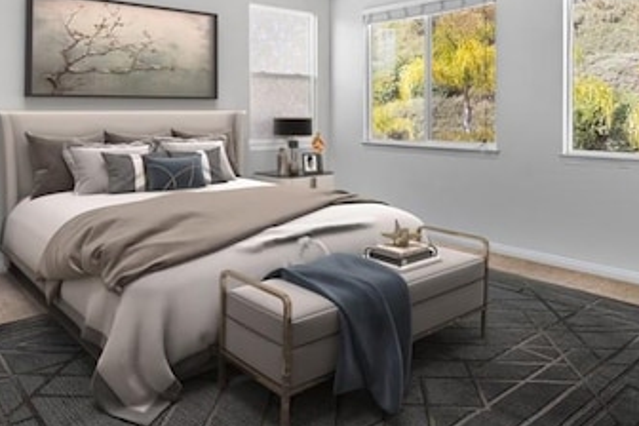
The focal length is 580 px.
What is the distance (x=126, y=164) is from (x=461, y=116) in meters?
2.84

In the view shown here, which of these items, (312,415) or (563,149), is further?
(563,149)

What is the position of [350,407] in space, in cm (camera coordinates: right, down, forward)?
(15, 81, 250)

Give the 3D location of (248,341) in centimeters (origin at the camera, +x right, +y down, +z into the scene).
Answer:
(-28, 52, 250)

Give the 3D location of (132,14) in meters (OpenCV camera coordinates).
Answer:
(-1.54, -1.69, 5.07)

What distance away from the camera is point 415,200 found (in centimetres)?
569

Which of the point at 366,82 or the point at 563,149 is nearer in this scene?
the point at 563,149

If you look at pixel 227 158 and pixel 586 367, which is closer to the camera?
pixel 586 367

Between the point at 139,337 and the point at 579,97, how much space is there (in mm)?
3513

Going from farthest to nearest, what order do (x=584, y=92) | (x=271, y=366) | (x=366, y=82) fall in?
(x=366, y=82)
(x=584, y=92)
(x=271, y=366)

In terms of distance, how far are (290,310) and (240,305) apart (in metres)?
0.38

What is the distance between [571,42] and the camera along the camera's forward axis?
4211mm

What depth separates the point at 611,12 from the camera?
3.95 meters

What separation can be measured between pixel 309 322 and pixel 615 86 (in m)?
3.13

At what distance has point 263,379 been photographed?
7.91 ft

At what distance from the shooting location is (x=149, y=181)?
4.42 meters

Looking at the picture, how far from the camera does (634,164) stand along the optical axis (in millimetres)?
3865

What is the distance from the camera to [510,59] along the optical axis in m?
4.61

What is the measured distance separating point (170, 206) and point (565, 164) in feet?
9.55

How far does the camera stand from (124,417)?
2521 mm

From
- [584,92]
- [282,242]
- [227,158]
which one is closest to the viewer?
[282,242]

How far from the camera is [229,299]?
2609 mm

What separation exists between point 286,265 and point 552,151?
8.46 ft
